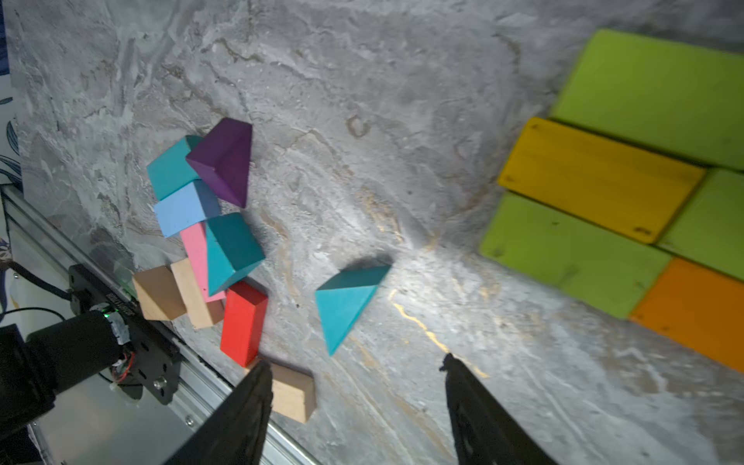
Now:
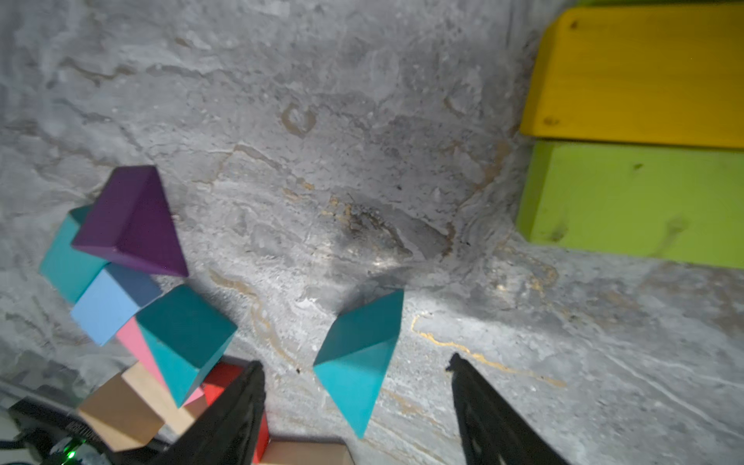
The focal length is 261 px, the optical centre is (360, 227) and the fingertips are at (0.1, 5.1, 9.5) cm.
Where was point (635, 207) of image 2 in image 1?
[549, 250]
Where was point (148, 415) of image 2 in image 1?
[177, 301]
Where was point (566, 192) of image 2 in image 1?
[509, 227]
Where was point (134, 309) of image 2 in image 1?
[201, 217]
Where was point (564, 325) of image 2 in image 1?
[496, 329]
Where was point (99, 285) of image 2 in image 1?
[184, 192]
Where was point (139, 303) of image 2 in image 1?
[206, 214]
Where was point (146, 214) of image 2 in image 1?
[237, 154]
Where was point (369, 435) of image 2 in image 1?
[333, 375]
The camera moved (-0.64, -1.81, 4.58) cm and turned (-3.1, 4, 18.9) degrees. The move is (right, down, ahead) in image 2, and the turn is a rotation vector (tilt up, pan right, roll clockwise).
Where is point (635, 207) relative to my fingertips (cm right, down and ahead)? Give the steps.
Same point in image 1: (549, 250)
Lens distortion: small
With the camera's turn undone = (549, 250) rotated by (3.1, -4, -18.9) degrees = (518, 179)
Parallax in x = 518 - 635 = -117 px
Pixels from centre = 518 - 360 = 158 px
Depth = (focal length × move right - pixels from centre × move ahead) / parallax = (261 × (-0.64) - 158 × 4.58) / (-117) = (-167.04 - 723.64) / (-117) = -890.68 / (-117) = 7.6 cm
Right of the camera = (x - centre x) × depth / focal length = (635 - 360) × 7.6 / 261 = 8.0 cm
Down from the camera = (y - centre y) × depth / focal length = (207 - 227) × 7.6 / 261 = -0.6 cm
From the fingertips = (right, down, depth) - fingertips = (8.0, -0.6, 7.6) - (0.1, 5.1, 9.5) = (7.9, -5.7, -1.9) cm
If I closed now, would that point be between the fingertips? no
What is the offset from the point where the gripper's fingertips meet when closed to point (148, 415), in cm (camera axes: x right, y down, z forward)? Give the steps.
Same point in image 1: (177, 301)
Lens distortion: small, but non-square pixels can throw off triangulation
Depth ≈ 17.7 cm
Right of the camera ≈ -14.4 cm
Down from the camera ≈ 12.0 cm
From the fingertips = (right, down, depth) - fingertips = (-14.4, 12.0, 17.7) - (0.1, 5.1, 9.5) = (-14.5, 6.9, 8.2) cm
If I closed now, would that point be between the fingertips? no
